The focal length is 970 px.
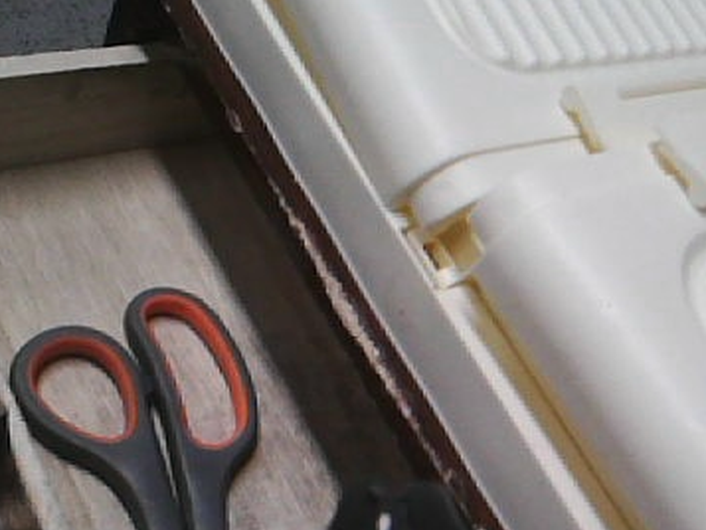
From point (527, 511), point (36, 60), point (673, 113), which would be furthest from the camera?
point (36, 60)

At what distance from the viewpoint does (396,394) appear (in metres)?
0.27

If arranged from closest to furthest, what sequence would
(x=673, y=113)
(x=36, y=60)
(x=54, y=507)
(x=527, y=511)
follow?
1. (x=527, y=511)
2. (x=54, y=507)
3. (x=673, y=113)
4. (x=36, y=60)

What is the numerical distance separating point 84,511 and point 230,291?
0.10 metres

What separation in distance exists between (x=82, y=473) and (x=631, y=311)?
0.609 ft

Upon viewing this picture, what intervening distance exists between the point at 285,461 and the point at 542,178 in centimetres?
15.0

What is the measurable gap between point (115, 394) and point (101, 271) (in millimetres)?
51

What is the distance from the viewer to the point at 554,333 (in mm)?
231

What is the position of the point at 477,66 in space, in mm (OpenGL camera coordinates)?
(36, 58, -281)

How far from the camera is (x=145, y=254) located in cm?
37.3

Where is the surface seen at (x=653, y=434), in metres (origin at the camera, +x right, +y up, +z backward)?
(0.068, -0.038, -0.214)

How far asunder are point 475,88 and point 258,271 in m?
0.14

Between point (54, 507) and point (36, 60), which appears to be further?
point (36, 60)

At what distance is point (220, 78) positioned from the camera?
1.056 feet

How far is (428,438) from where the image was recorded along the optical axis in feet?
0.87

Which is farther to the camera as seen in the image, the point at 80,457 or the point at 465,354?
the point at 80,457

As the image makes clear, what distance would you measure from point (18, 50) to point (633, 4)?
0.38 metres

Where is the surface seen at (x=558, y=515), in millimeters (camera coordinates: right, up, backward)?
(51, -62, -238)

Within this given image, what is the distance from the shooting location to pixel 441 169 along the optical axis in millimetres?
262

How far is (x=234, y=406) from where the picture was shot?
13.42 inches

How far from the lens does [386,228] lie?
27.3 cm

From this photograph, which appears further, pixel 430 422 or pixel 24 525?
pixel 430 422

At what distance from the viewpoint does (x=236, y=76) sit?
0.32 metres
